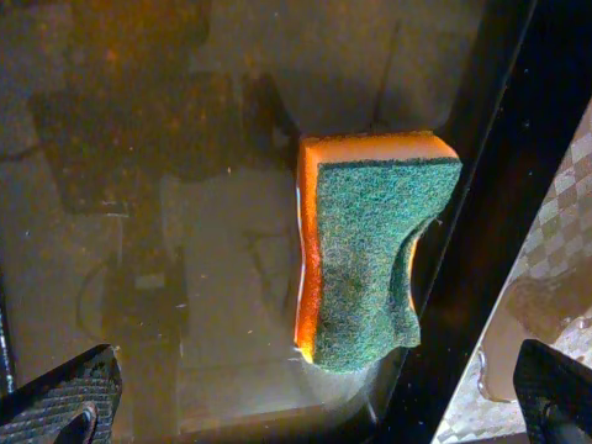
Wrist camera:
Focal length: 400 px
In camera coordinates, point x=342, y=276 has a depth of 14.2 cm.
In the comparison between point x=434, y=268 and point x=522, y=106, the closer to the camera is point x=522, y=106.
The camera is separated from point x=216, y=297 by 17.0 cm.
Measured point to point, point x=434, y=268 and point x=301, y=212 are 8.7 cm apart.
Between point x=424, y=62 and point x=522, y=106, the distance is 4.4 cm.
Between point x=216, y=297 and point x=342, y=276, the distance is 5.8 cm.
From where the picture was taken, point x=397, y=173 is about 12.6 cm away.
